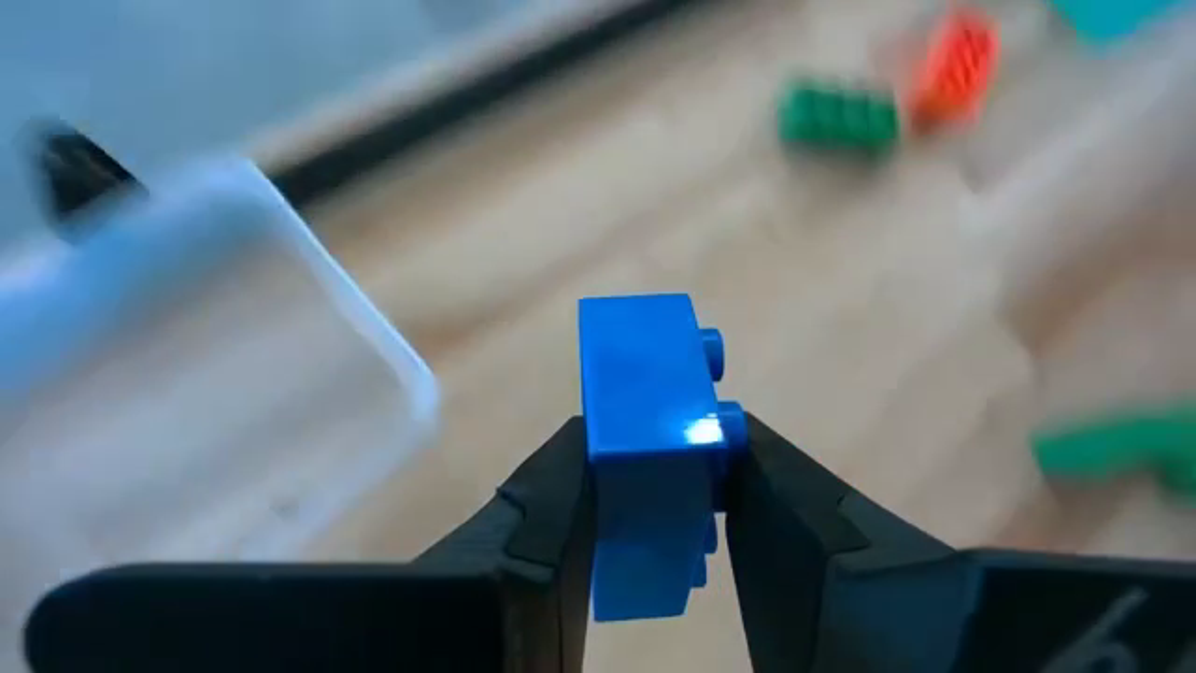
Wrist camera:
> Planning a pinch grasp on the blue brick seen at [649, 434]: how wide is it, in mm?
About 20 mm.
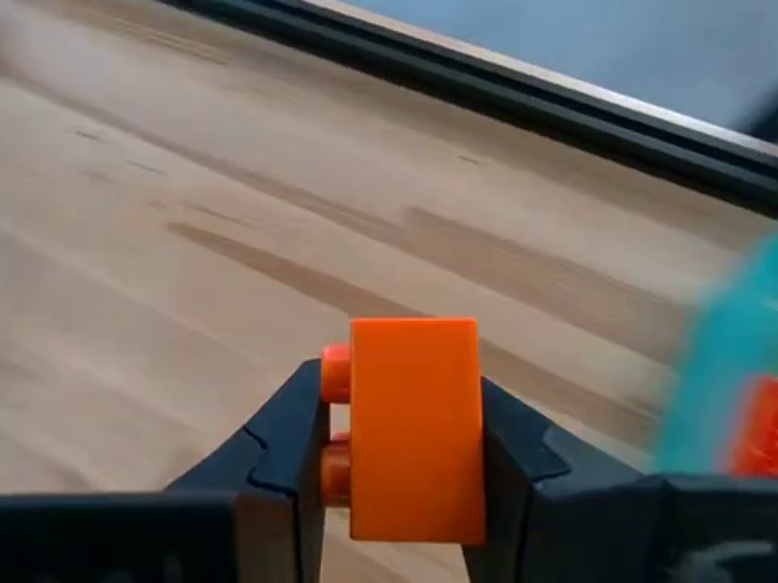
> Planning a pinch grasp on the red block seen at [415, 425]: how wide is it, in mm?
About 20 mm.
